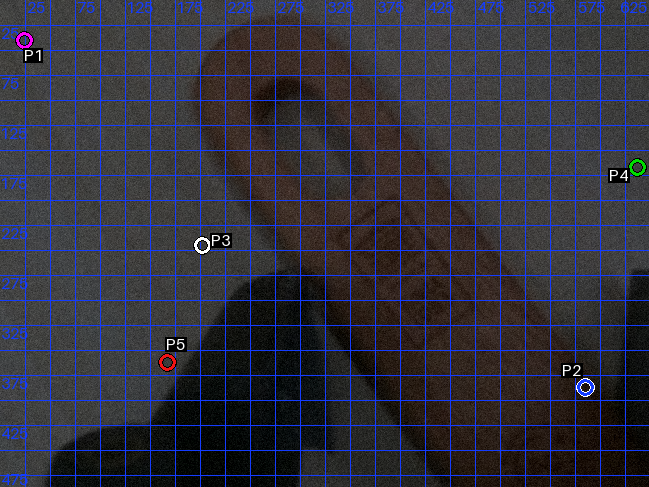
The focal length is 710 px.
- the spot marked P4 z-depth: 11.1 centimetres.
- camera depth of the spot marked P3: 11.7 centimetres.
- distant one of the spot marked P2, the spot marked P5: The spot marked P5.
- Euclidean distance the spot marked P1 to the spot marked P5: 5.8 centimetres.
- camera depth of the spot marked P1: 12.4 centimetres.
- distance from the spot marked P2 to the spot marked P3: 6.3 centimetres.
